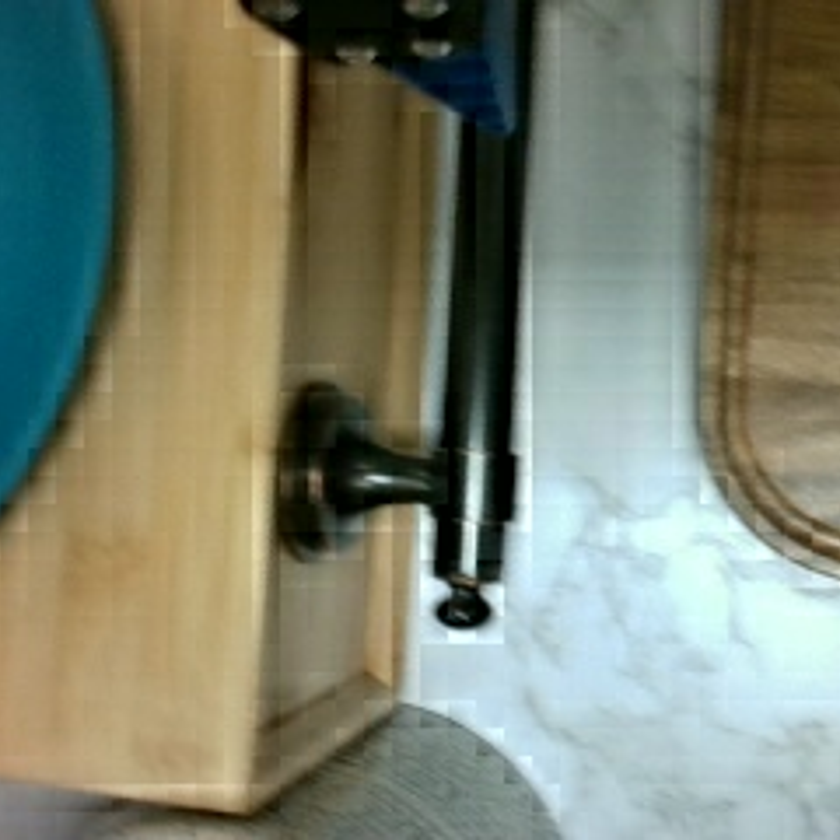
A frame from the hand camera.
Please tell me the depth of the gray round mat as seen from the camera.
32.7 cm

